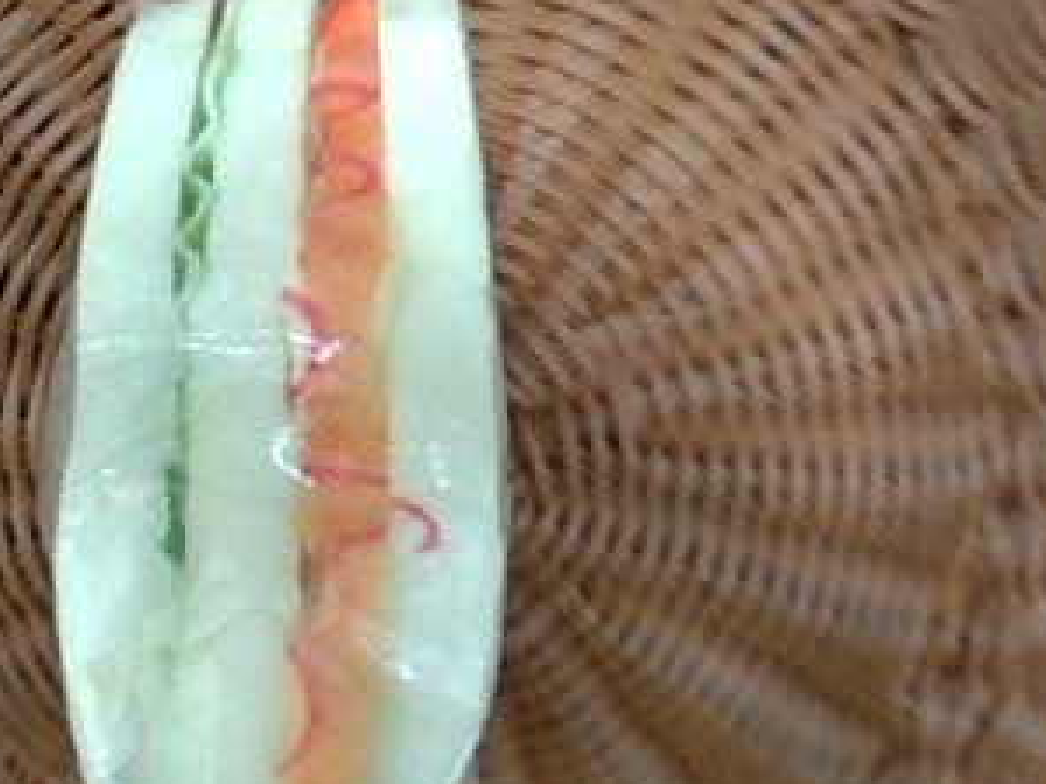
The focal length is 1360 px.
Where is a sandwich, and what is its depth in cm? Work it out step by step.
Pixel: (278, 593)
Opposite edges: (54, 588), (502, 588)
Size in the image = 502 − 54 = 448 px
True size ≈ 4.8 cm
Depth = focal length × true size / size in the image = 1360 × 4.8 / 448 = 14.6 cm
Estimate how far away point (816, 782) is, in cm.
25.7
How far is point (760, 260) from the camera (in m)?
0.236
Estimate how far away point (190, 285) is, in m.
0.156
